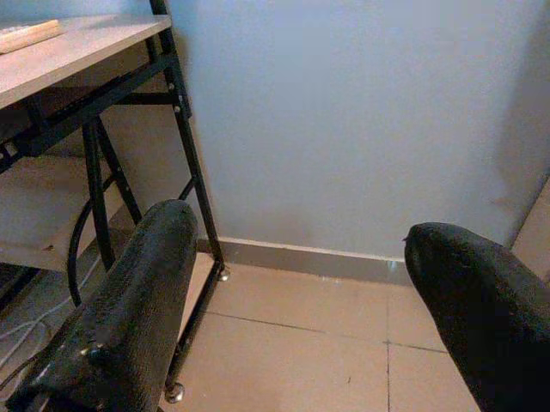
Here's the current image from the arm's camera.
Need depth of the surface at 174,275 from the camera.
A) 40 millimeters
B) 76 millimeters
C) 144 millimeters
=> B) 76 millimeters
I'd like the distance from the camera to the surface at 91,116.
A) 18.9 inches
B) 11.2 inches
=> A) 18.9 inches
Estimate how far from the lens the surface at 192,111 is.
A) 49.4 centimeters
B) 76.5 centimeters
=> B) 76.5 centimeters
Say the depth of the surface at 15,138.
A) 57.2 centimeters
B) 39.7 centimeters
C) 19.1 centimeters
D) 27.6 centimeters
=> B) 39.7 centimeters
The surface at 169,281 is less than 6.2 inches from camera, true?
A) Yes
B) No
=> A) Yes
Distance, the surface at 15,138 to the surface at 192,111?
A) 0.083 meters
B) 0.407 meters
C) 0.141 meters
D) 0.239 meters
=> B) 0.407 meters
